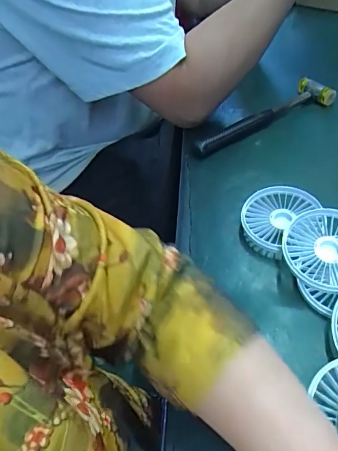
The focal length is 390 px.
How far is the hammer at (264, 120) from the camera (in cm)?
57.7
